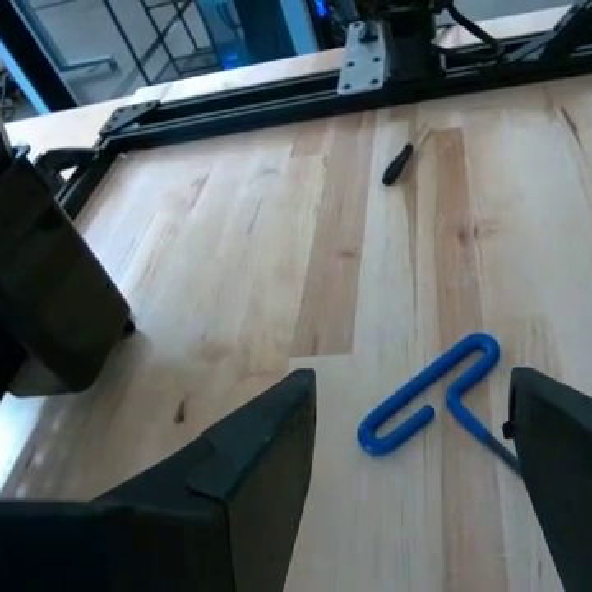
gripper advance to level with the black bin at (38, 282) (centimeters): 19
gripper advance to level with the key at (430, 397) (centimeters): 19
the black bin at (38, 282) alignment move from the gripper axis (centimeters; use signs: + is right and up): [-20, -4]
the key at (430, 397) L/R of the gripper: right
